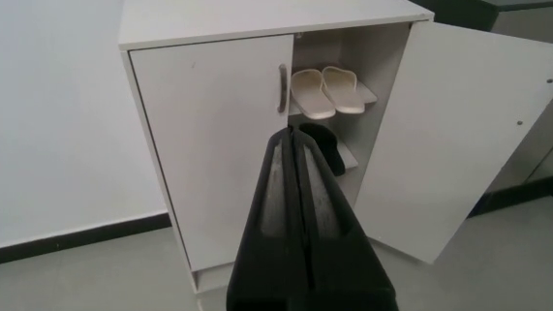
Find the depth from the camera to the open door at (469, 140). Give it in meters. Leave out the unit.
0.701
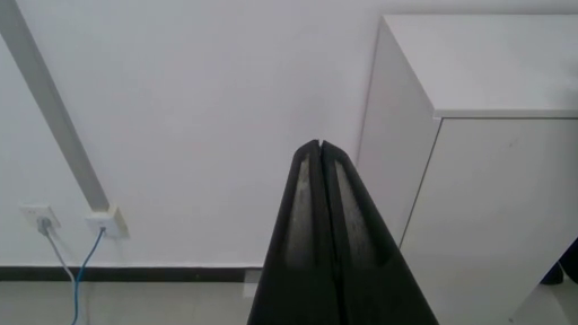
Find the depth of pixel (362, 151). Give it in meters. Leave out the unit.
0.761
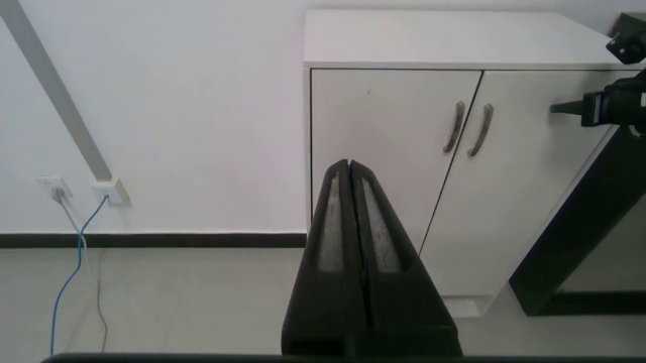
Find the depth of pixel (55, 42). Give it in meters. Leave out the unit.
0.751
